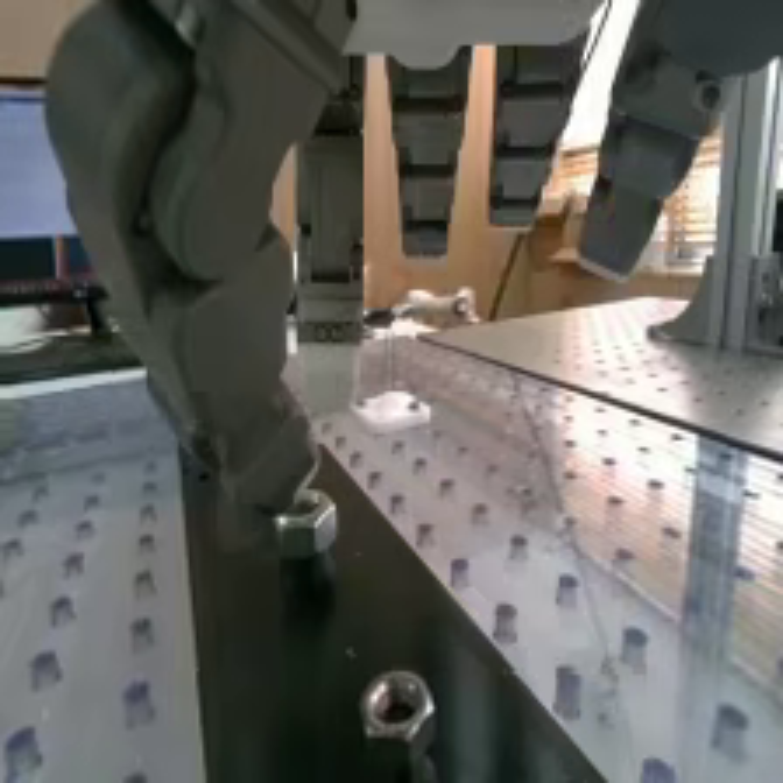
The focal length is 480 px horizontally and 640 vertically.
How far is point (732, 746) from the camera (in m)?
0.103
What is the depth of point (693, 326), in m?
0.436
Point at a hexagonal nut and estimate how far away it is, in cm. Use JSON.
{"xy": [396, 707], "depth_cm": 9.3}
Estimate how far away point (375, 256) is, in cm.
289.2
